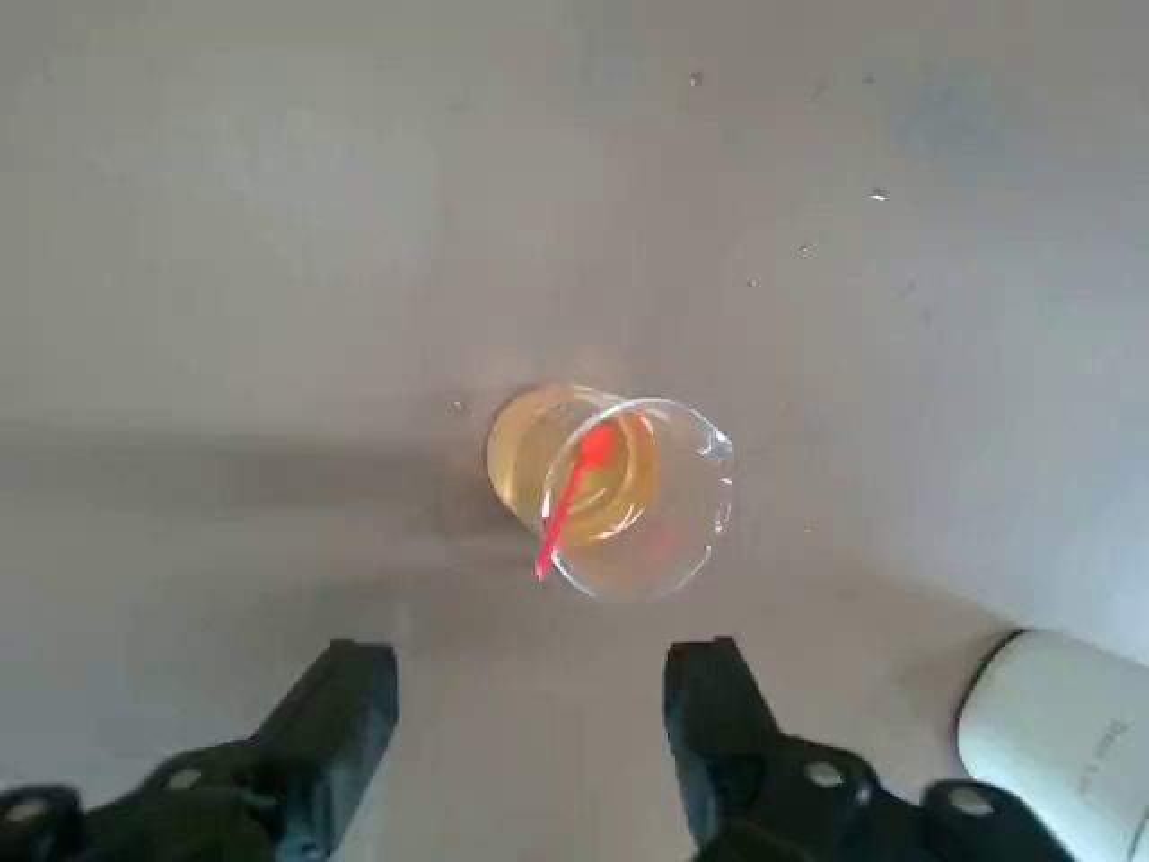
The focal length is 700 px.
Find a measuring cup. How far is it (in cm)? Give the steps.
Position in the image: (649, 516)
Edge pixels: (491, 477), (729, 513)
Size in the image = √((729 − 491)² + (513 − 477)²) = 241 px
True size ≈ 10.7 cm
Depth = focal length × true size ÷ size in the image = 700 × 10.7 ÷ 241 = 31.1 cm
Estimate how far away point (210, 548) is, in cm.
29.1
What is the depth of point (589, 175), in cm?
32.0
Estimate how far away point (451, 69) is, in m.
0.291
